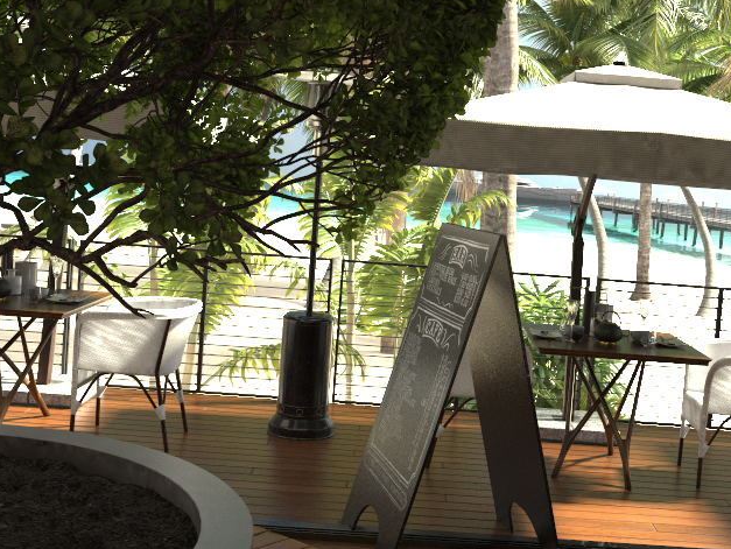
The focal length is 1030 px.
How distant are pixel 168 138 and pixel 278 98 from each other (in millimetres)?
574

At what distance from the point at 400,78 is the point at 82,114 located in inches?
26.7

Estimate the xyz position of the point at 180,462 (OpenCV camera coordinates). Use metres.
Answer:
(-0.45, 0.46, 2.61)

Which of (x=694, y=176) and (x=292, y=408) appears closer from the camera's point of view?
(x=694, y=176)

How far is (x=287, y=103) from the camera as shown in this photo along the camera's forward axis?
1.73 meters

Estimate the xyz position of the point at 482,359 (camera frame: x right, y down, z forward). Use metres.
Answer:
(0.52, 0.38, 4.61)

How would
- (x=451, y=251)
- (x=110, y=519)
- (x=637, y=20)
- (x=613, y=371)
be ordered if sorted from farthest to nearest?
(x=637, y=20)
(x=613, y=371)
(x=451, y=251)
(x=110, y=519)

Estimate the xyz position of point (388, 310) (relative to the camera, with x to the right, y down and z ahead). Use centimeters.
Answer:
(27, 41, 1180)

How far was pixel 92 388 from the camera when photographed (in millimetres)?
6878

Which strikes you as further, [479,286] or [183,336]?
[183,336]

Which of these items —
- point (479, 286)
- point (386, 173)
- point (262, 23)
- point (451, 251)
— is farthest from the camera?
point (451, 251)

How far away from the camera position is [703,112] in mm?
5045

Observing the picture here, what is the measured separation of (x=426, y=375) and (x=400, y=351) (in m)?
0.44

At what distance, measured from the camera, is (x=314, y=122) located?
6065mm

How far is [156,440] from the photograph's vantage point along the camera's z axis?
597cm

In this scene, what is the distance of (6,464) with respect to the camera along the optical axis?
2.65 m

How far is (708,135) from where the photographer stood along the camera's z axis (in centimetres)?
460

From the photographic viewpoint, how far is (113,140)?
9.82 ft

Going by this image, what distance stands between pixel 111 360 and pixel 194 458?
688 millimetres

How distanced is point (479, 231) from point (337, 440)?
2390 millimetres

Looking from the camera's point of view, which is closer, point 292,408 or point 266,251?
point 292,408

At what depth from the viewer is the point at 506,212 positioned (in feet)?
42.4

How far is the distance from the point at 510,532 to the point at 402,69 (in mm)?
3674
